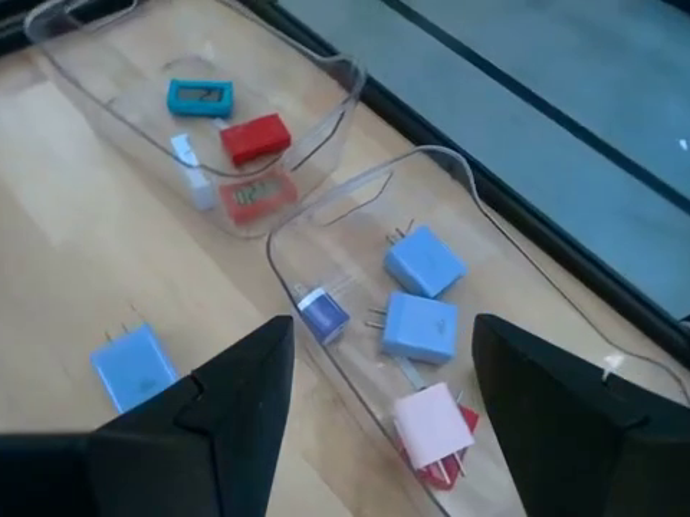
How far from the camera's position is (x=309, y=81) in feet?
1.735

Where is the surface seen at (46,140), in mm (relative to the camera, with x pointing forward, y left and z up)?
(452, 292, 116)

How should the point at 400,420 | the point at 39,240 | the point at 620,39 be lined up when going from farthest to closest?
1. the point at 620,39
2. the point at 39,240
3. the point at 400,420

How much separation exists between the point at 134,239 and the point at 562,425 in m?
0.409

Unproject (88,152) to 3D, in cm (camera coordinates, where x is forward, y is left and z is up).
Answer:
(45.0, 24.9, 10.3)

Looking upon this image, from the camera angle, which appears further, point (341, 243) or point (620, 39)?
point (620, 39)

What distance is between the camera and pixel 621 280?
0.422 m

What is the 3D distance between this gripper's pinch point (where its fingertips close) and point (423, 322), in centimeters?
26.7

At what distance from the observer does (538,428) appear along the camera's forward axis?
77 mm

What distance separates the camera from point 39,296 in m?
0.378

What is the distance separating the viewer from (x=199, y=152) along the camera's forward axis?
462mm

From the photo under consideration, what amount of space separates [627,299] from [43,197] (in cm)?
53.7

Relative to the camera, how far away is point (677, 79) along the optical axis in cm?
200.4

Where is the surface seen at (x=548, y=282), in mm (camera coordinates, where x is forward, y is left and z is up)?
(436, -191, -22)

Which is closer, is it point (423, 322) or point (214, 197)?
point (423, 322)

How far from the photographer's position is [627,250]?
60.32 inches

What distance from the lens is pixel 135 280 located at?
39.4 centimetres

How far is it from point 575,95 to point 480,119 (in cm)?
46.8

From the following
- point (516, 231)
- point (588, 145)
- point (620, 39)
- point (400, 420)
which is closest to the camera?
point (400, 420)

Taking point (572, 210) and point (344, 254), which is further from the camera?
point (572, 210)

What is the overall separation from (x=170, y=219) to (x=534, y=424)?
401 mm

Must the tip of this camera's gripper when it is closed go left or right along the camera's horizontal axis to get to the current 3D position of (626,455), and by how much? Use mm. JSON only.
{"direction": "right", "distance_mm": 24}

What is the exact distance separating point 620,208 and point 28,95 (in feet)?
5.658

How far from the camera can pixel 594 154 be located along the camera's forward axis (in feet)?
5.700

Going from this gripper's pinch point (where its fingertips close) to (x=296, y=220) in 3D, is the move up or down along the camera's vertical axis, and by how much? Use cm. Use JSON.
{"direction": "up", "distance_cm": 5.4}

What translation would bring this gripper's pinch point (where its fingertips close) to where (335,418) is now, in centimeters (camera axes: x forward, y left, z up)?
(25.1, 1.8, -10.6)

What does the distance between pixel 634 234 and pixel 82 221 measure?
5.506 feet
